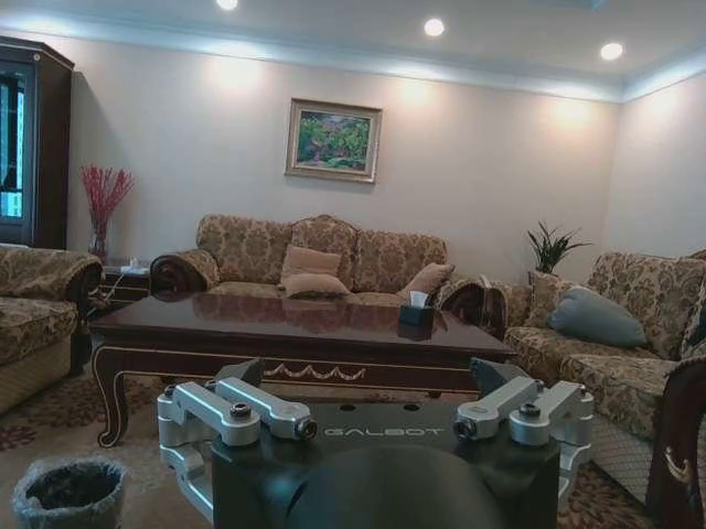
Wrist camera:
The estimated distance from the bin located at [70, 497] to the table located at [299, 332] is 91 centimetres.
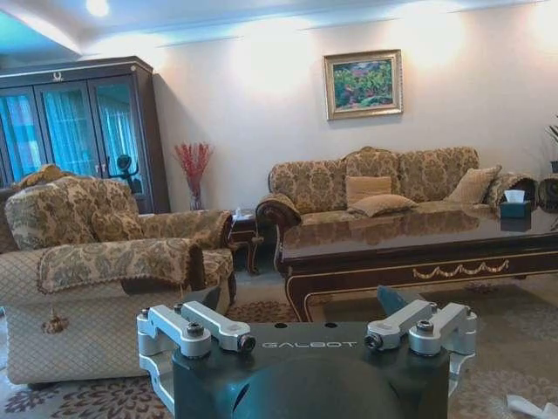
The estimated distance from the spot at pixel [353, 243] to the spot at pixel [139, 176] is 248 centimetres.
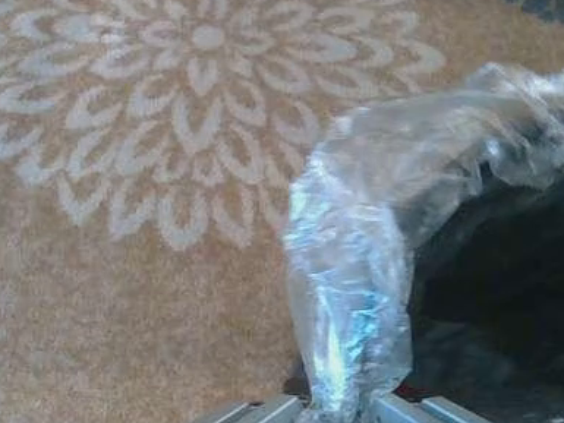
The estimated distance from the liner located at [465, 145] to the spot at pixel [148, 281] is 33 centimetres.
